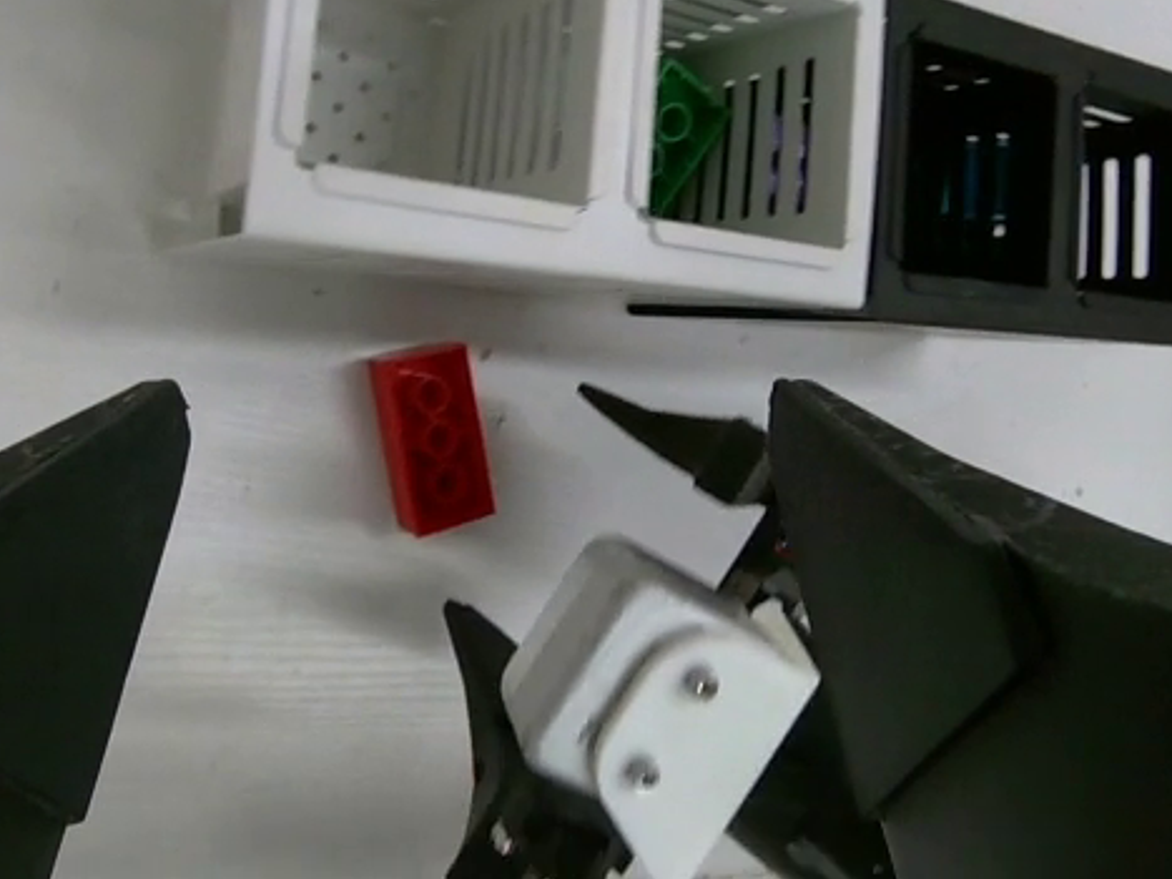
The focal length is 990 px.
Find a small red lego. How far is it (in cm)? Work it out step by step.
Position in the image: (432, 433)
Edges: (416, 351), (449, 526)
Apparent size = √((449 − 416)² + (526 − 351)²) = 178 px
True size ≈ 6.4 cm
Distance = focal length × true size / apparent size = 990 × 6.4 / 178 = 35.6 cm
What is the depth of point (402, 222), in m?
0.226
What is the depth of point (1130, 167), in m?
0.403
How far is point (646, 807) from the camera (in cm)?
17.6
